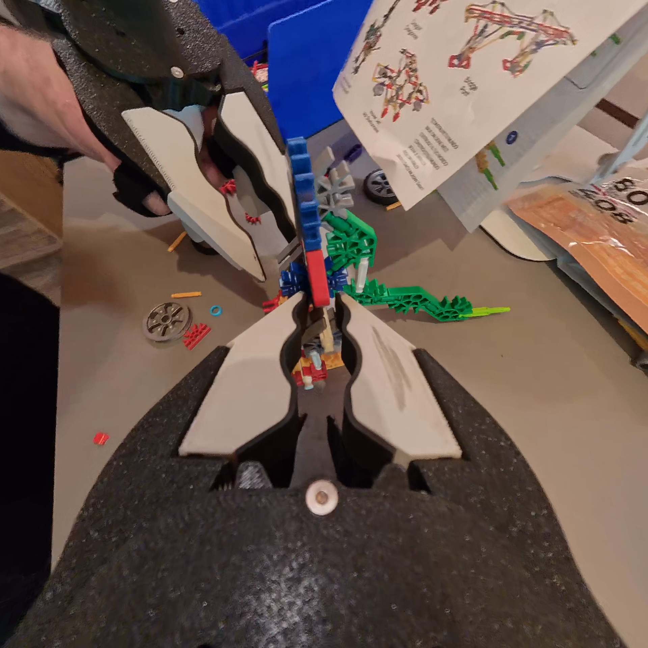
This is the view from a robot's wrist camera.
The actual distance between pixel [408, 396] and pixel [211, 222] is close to 133 mm.
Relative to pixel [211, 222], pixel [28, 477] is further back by 40 mm.
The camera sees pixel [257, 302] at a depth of 228 mm.
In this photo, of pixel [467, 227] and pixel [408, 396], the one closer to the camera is pixel [408, 396].
